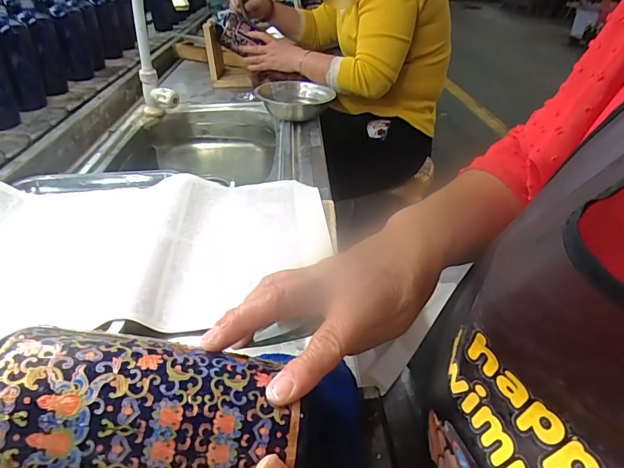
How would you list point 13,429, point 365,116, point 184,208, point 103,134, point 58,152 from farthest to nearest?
point 365,116, point 103,134, point 58,152, point 184,208, point 13,429

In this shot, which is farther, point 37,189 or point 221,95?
point 221,95

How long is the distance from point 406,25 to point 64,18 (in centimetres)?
79.9

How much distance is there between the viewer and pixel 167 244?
48.8 cm

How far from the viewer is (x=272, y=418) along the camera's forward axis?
21.5cm

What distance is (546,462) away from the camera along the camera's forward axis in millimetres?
192

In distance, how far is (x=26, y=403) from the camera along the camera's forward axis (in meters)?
0.190

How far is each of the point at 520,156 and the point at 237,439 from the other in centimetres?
31.8

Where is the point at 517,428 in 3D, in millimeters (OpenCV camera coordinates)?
(99, 94, 206)

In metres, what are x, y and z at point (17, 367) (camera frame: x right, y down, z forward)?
(-0.137, 0.062, 0.197)

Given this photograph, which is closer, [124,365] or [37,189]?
[124,365]

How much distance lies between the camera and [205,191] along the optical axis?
2.000 feet

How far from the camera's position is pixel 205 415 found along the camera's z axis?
20.6cm

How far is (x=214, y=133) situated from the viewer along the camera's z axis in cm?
99.9

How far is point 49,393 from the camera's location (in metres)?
0.194

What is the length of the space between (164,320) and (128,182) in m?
0.297

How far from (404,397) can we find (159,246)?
30.5cm

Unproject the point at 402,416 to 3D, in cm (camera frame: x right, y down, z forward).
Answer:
(7.9, 15.8, 36.9)

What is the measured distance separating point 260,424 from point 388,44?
3.067ft

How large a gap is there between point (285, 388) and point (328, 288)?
6.2cm

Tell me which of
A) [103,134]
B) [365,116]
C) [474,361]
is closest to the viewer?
[474,361]

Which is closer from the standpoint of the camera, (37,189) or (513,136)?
(513,136)

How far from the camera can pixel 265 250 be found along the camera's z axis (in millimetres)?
509
